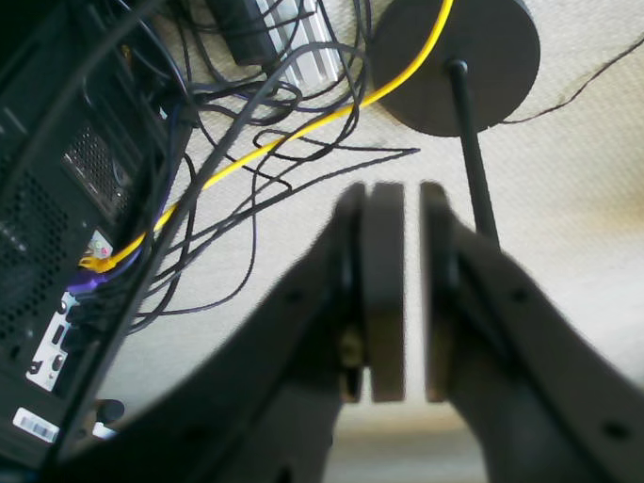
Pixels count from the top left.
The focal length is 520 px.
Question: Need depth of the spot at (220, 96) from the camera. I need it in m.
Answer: I'd estimate 0.675 m.

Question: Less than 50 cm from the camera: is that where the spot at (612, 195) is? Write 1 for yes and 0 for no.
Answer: 0

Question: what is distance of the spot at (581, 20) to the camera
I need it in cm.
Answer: Close to 61.0 cm.

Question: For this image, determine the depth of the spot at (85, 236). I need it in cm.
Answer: Looks like 52.5 cm.

